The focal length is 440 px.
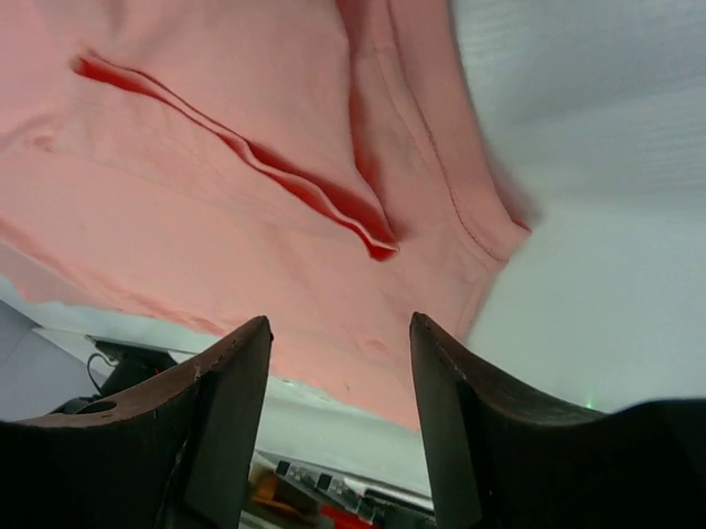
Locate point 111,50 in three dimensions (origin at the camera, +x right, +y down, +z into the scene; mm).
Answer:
(-109, -98, 193)

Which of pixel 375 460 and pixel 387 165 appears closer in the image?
pixel 387 165

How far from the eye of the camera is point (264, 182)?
217mm

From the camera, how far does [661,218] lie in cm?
17.1

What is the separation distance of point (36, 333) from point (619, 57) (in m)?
0.96

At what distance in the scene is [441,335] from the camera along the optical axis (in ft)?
0.40

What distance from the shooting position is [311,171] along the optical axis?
8.24 inches

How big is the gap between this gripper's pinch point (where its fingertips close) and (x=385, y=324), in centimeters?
16.3

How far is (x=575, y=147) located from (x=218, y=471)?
15.7 cm

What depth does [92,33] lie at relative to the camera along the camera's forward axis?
19.0 cm

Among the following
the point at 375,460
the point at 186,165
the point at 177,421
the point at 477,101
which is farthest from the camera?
the point at 375,460

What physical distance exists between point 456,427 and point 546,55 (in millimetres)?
122

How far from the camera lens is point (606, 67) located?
13.6 cm

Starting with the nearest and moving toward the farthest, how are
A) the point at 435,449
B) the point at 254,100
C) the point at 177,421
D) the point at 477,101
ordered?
the point at 177,421 < the point at 435,449 < the point at 477,101 < the point at 254,100

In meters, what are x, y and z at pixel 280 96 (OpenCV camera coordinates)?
(-0.031, -0.072, 0.182)

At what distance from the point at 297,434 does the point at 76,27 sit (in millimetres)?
640

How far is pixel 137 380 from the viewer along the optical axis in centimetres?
63.2

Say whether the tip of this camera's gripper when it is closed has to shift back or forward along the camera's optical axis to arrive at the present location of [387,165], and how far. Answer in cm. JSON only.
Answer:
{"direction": "forward", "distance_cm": 4.4}

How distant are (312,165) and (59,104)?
0.499ft

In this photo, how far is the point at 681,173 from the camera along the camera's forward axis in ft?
0.51

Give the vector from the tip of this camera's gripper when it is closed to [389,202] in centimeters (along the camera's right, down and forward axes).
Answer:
(2.2, -5.1, 6.1)

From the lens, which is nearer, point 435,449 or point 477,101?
point 435,449

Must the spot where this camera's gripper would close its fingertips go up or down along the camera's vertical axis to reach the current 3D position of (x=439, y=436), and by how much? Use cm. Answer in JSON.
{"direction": "down", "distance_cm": 1.9}

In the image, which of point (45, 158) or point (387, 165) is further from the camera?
point (45, 158)

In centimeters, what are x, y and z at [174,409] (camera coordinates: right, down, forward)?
(-3.0, 2.4, 7.3)

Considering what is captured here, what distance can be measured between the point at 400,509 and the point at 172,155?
36.47 inches

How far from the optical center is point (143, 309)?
46.2 cm
